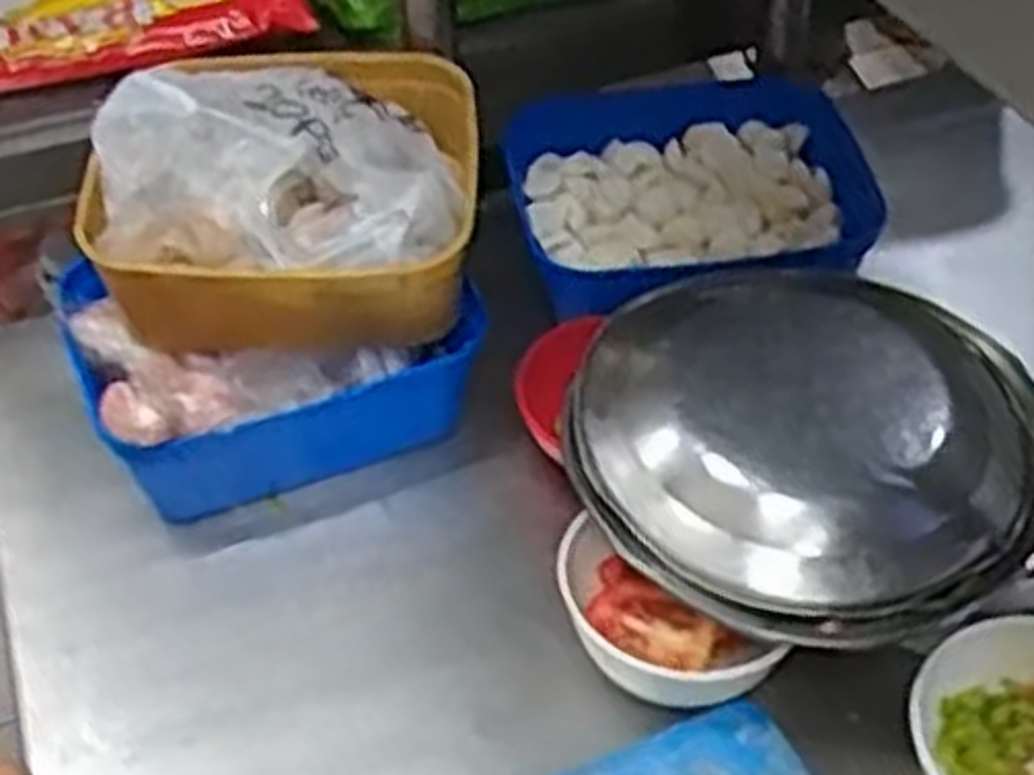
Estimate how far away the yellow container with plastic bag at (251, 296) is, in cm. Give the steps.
Edge pixels: (75, 204), (477, 204)
True size ≈ 21.1 cm
Apparent size = 477 − 75 = 402 px
Focal length ≈ 1400 px
Depth = focal length × true size / apparent size = 1400 × 21.1 / 402 = 73.5 cm
